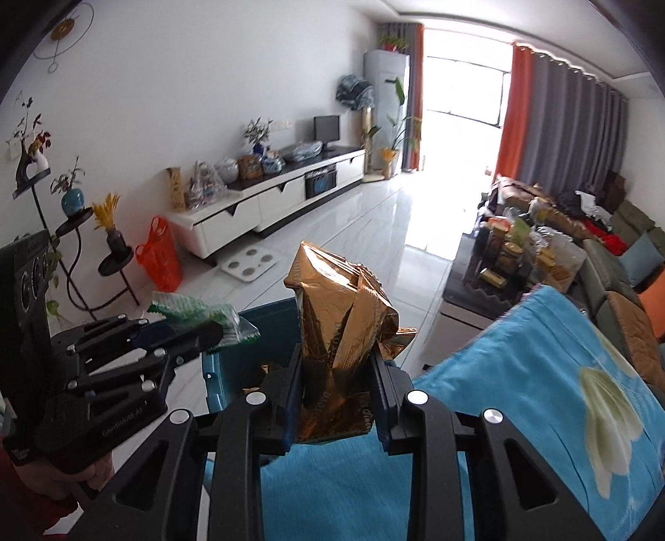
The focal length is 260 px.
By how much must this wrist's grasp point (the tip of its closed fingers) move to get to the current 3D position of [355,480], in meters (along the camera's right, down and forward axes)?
(0.012, 0.089, 0.005)

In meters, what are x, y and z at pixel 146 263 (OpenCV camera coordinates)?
(-1.040, -0.139, 1.122)

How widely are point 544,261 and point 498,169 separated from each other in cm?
284.1

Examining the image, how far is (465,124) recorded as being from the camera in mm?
2732

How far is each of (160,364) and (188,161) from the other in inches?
69.50

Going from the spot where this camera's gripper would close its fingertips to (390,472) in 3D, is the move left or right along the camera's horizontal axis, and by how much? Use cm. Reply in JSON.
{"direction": "right", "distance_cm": 3.7}

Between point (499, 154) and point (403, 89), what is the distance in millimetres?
1507

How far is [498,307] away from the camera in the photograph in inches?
28.09

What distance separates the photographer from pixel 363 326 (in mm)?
106

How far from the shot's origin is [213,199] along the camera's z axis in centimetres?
141.9

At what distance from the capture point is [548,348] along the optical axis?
0.21m

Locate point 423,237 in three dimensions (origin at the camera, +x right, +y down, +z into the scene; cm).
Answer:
(69.7, -40.6, 191.1)

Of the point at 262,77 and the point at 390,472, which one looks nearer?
the point at 390,472

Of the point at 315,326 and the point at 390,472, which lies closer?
the point at 315,326

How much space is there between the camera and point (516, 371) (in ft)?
0.63

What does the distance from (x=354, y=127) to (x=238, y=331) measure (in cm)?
335.2

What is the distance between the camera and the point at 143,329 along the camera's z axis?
0.13 meters

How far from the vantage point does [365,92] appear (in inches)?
91.75

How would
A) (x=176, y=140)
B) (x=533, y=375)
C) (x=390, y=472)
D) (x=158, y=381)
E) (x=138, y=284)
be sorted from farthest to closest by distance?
(x=138, y=284) → (x=176, y=140) → (x=533, y=375) → (x=390, y=472) → (x=158, y=381)

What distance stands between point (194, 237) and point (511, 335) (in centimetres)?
152.8

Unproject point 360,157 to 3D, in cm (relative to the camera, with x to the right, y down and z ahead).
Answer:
(28.9, -148.9, 262.3)

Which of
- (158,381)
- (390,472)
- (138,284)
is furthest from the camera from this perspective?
(138,284)

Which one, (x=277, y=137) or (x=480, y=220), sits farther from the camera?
(x=277, y=137)

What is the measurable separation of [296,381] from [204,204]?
5.325 ft

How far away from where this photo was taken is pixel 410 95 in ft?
8.58

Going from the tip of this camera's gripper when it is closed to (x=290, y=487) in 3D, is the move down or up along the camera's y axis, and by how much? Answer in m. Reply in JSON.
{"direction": "down", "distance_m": 0.093}

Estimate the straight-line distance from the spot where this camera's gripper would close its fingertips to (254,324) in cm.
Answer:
24.1
